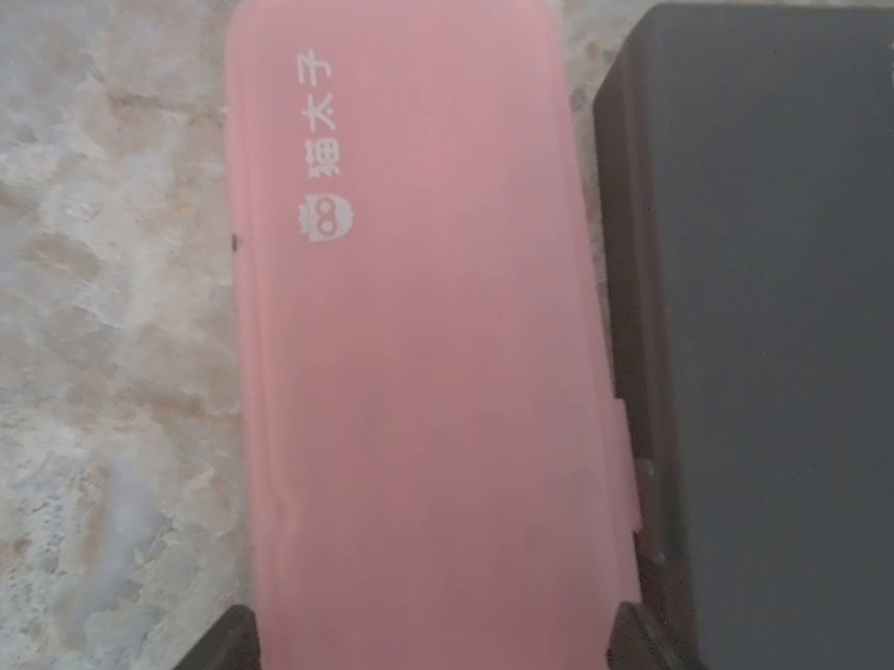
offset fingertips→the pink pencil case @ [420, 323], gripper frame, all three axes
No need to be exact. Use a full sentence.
The fingertips will meet the pink pencil case @ [420, 323] after a gripper-frame move of 4 mm to the left, 43 mm up and 28 mm forward.

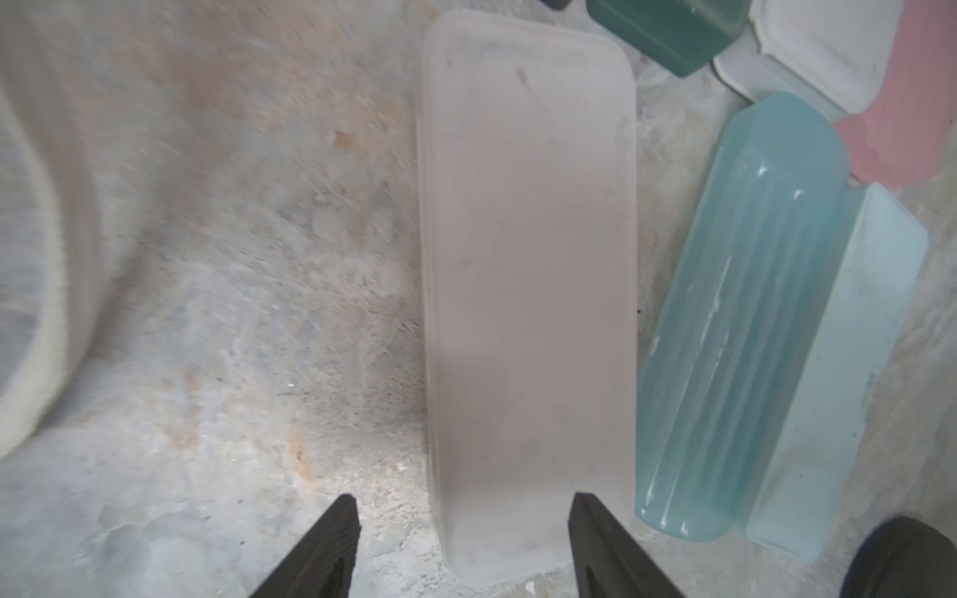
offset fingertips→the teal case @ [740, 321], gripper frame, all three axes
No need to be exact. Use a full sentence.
The fingertips will meet the teal case @ [740, 321] after a gripper-frame move of 144 mm to the right, 6 mm up and 95 mm forward.

